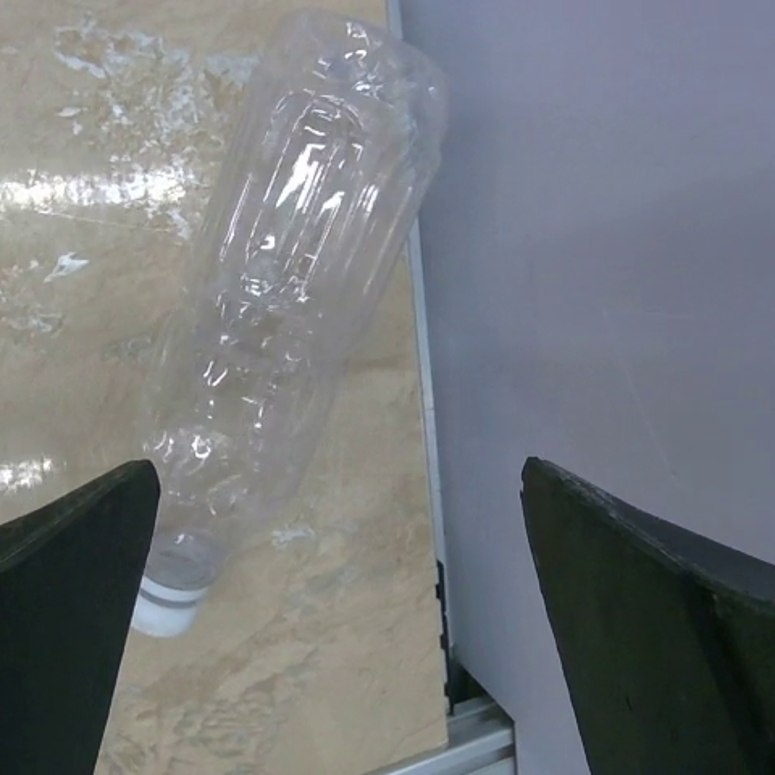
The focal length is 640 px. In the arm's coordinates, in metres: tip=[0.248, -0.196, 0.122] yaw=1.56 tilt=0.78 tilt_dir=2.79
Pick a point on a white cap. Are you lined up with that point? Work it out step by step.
White cap: at (163, 609)
Spot straight below the gripper: (259, 407)
Error right in the image ≈ -0.038 m
Error up in the image ≈ -0.070 m
Image right, in the arm's axes = (cos(yaw), sin(yaw)) = (cos(1.56), sin(1.56)) = (0.011, 1.000)
Image up, in the arm's axes = (-sin(yaw), cos(yaw)) = (-1.000, 0.011)
Move = error right × image right + error up × image up = -0.038 × (0.011, 1.000) + (-0.070) × (-1.000, 0.011) = (0.070, -0.039) m
Goal = tip + move = (0.248, -0.196) + (0.070, -0.039) = (0.318, -0.235) m
Length of the move = √(0.070² + (-0.039)²) = 0.080 m
Lined up (within 0.02 m)? 0.080 ≥ 0.02, so no
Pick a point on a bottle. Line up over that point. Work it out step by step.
Bottle: at (333, 154)
Spot straight below the gripper: (259, 407)
Error right in the image ≈ 0.013 m
Error up in the image ≈ 0.082 m
Image right, in the arm's axes = (cos(yaw), sin(yaw)) = (cos(1.56), sin(1.56)) = (0.011, 1.000)
Image up, in the arm's axes = (-sin(yaw), cos(yaw)) = (-1.000, 0.011)
Move = error right × image right + error up × image up = 0.013 × (0.011, 1.000) + 0.082 × (-1.000, 0.011) = (-0.082, 0.014) m
Goal = tip + move = (0.248, -0.196) + (-0.082, 0.014) = (0.166, -0.182) m
Length of the move = √((-0.082)² + 0.014²) = 0.083 m
Lined up already (within 0.02 m)? 0.083 ≥ 0.02, so no
